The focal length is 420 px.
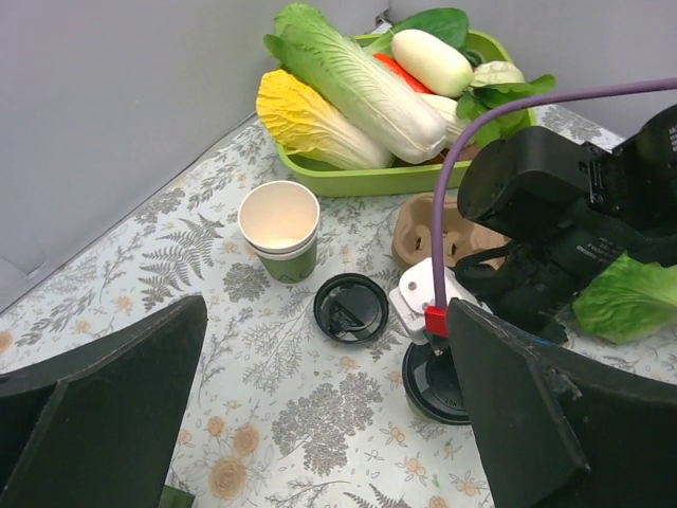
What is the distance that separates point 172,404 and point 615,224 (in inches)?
10.21

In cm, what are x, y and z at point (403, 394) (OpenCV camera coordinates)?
(8.4, 15.6, 47.3)

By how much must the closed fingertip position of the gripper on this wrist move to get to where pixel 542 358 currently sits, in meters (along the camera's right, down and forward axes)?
(0.048, 0.004, -0.059)

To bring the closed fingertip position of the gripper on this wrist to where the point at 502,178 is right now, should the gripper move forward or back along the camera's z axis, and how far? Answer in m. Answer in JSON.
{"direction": "forward", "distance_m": 0.103}

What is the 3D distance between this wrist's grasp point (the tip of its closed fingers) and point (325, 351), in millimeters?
365

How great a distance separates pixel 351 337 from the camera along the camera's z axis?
50.5 centimetres

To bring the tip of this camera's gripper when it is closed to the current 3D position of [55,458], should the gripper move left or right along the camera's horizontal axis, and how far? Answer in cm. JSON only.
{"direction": "left", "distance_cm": 4.5}

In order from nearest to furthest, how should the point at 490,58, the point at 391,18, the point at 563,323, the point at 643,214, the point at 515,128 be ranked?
the point at 643,214 < the point at 563,323 < the point at 515,128 < the point at 490,58 < the point at 391,18

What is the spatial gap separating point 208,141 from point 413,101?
13.63 inches

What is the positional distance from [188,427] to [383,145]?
412mm

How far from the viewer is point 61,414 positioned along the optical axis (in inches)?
2.80

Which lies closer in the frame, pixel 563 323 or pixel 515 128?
pixel 563 323

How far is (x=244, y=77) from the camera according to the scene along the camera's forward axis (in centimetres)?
65.3

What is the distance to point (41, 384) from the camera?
0.233 ft

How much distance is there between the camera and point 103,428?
3.30 inches

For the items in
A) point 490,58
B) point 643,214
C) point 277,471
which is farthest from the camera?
point 490,58

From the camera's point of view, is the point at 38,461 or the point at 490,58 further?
the point at 490,58

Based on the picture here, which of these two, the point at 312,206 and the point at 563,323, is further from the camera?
the point at 563,323

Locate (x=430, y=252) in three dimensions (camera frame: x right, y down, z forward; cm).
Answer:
(12.6, -0.7, 52.5)

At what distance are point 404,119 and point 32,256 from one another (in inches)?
20.54

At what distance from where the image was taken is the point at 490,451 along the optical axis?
0.11m

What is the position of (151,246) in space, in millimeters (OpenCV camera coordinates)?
(-252, -17, 585)

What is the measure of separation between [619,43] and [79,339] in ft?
2.81

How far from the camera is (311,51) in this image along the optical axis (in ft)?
1.77

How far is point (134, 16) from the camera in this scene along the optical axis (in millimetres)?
477

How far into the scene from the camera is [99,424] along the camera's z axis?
8.3cm

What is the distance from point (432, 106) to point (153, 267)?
0.42 m
